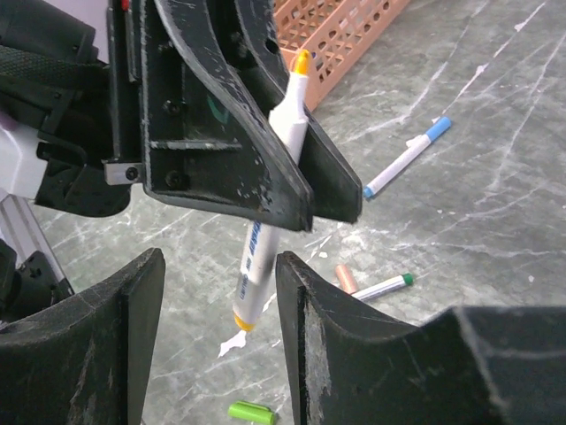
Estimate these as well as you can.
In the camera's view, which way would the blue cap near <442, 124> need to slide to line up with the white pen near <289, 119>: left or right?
Left.
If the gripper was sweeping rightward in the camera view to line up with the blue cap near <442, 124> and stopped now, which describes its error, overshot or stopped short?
Stopped short.
